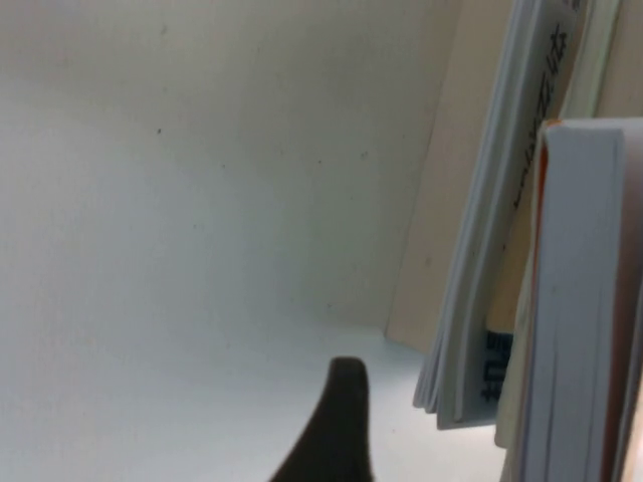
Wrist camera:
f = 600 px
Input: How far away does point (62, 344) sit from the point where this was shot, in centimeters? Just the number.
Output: 17.8
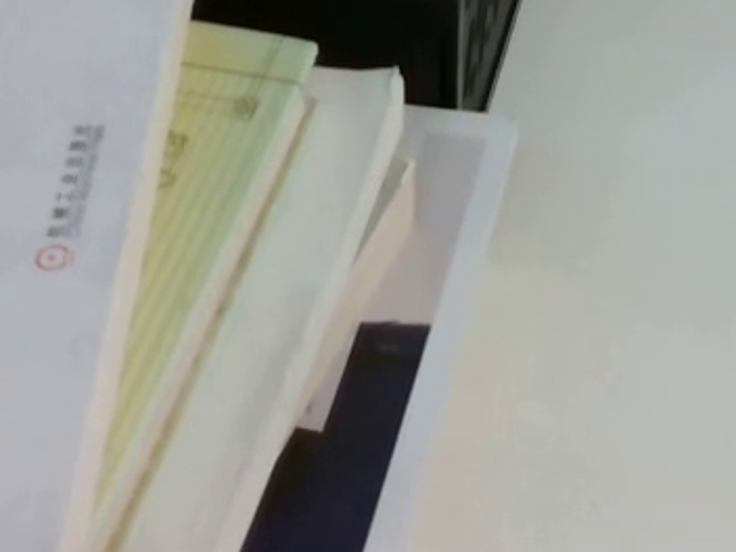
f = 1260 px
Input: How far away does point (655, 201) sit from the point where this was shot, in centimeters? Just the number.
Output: 42.4
